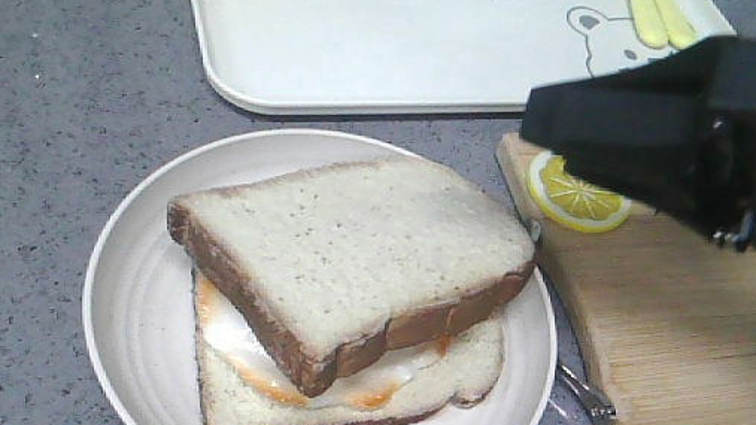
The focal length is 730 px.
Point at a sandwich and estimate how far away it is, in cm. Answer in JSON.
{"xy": [361, 278], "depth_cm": 28.3}
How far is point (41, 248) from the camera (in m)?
0.32
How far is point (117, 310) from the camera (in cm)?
29.8
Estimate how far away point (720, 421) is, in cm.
33.4
